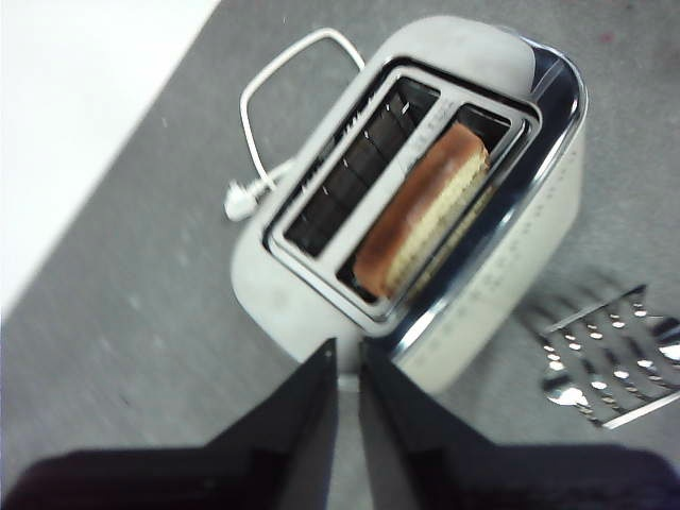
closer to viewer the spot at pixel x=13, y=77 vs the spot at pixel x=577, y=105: The spot at pixel x=577, y=105.
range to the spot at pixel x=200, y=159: 64 cm.
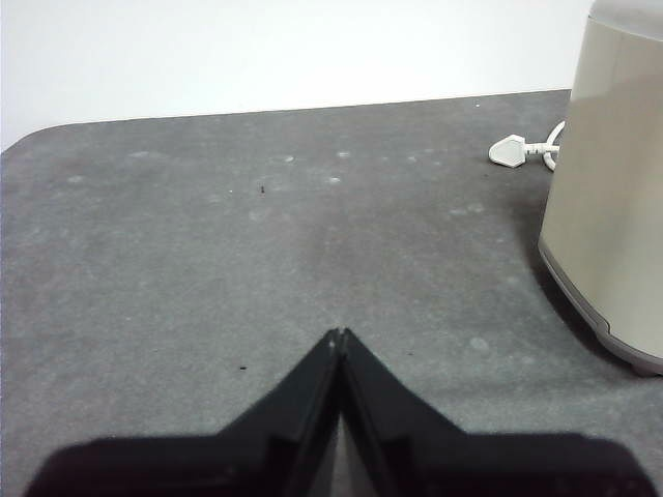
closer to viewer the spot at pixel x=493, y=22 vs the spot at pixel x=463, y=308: The spot at pixel x=463, y=308.
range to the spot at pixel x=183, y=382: 27 cm.
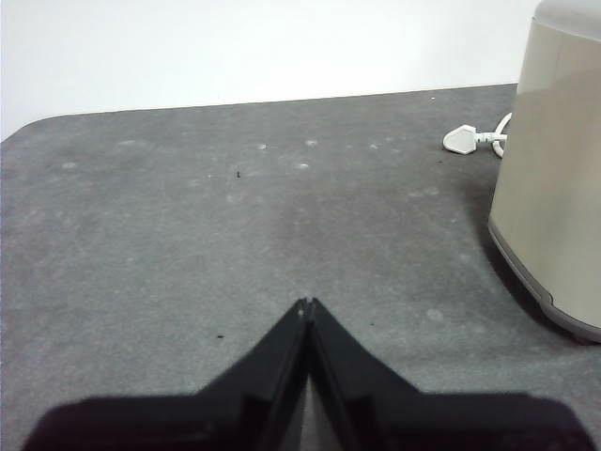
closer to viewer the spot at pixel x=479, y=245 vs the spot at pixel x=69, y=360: The spot at pixel x=69, y=360.
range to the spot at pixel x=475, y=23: 70 cm.
